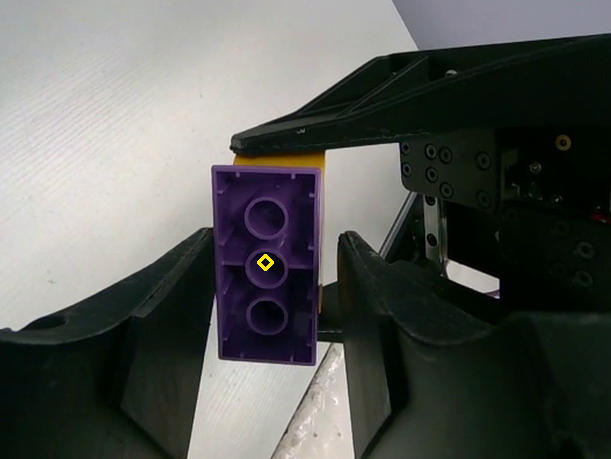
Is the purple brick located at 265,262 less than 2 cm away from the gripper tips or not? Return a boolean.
true
